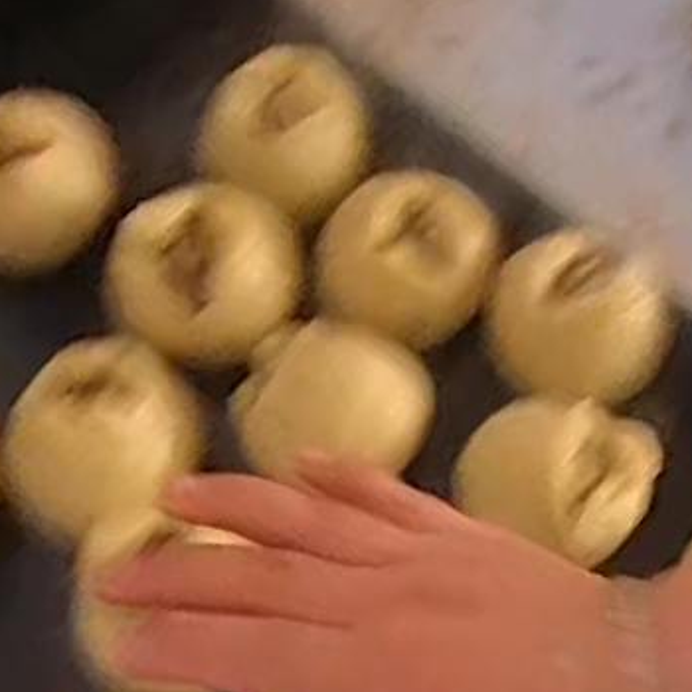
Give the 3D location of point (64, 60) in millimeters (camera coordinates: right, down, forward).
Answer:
(-177, -180, 818)

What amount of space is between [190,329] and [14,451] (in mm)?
87

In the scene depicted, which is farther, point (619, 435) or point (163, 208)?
point (163, 208)

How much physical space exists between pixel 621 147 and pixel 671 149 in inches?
0.98

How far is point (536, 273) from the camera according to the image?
0.526 m

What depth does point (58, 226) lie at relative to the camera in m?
0.567

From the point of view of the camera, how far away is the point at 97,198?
0.570m

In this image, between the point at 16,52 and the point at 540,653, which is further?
the point at 16,52

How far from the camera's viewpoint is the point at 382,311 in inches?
20.93

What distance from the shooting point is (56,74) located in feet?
2.703

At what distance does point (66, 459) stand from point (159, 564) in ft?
0.487

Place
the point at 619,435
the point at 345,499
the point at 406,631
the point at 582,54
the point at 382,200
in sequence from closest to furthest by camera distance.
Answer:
1. the point at 406,631
2. the point at 345,499
3. the point at 619,435
4. the point at 382,200
5. the point at 582,54

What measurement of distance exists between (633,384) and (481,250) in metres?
0.088

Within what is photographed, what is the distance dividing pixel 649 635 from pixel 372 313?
229 mm

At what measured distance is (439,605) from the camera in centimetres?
34.6

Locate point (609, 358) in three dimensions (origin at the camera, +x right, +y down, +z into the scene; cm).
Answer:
(11.3, 0.5, 52.7)

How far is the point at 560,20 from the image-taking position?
2.063 feet

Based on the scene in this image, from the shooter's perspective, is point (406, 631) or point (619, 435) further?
point (619, 435)

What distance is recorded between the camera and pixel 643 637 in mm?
336

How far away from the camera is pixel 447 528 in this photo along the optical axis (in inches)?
14.56

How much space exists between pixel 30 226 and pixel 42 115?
1.92 inches

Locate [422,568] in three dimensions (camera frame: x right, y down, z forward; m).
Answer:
(0.022, 0.064, 0.354)

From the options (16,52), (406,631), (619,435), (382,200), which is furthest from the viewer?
(16,52)
